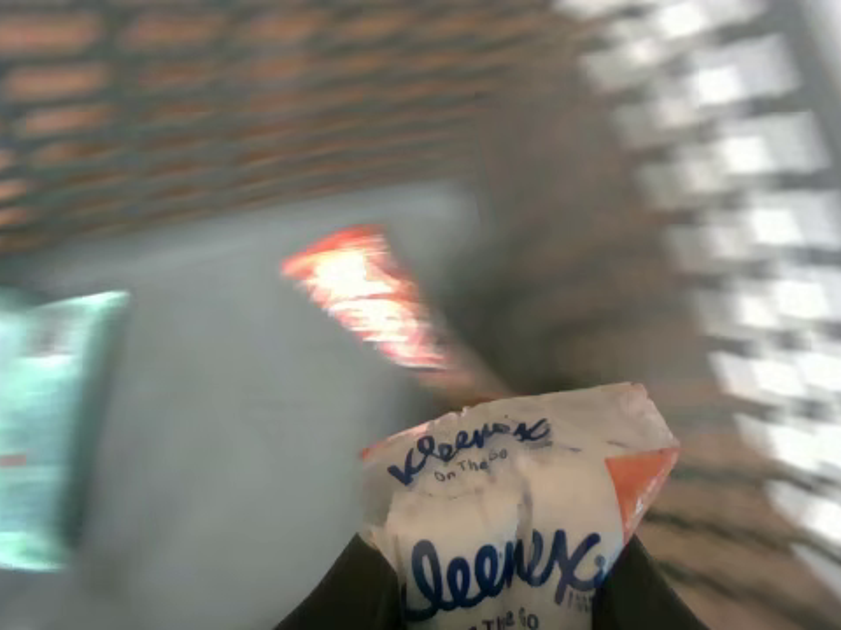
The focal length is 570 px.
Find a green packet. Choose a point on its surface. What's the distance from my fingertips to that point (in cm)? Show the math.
Where the fingertips would meet: pixel (474, 517), depth ≈ 9.5 cm
Green packet: pixel (9, 352), depth ≈ 25.3 cm
Forward = object depth - fingertip depth = 25.3 - 9.5 = 15.8 cm
Right of the fingertips ≈ -21.1 cm
Down from the fingertips ≈ -1.7 cm
Straight-line distance = sqrt(forward^2 + right^2 + down^2) = sqrt(15.8^2 + (-21.1)^2 + (-1.7)^2) = 26.4 cm
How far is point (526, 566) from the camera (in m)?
0.065
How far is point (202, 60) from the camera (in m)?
0.204
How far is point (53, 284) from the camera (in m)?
0.287
